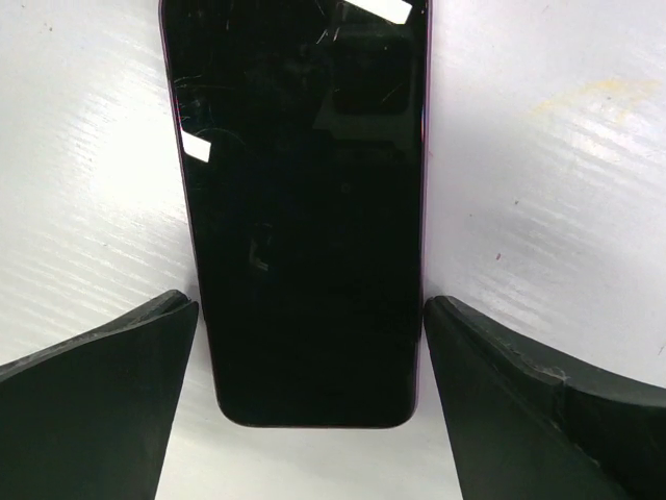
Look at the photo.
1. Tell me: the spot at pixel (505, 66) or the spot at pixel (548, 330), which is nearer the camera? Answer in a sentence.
Comparing the spot at pixel (505, 66) and the spot at pixel (548, 330), the smaller distance from the camera belongs to the spot at pixel (505, 66).
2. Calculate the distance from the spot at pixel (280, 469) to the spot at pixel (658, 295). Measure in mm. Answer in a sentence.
A straight line from the spot at pixel (280, 469) to the spot at pixel (658, 295) would be 149mm long.
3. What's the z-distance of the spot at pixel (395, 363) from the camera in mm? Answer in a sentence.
In camera coordinates, the spot at pixel (395, 363) has a depth of 152mm.
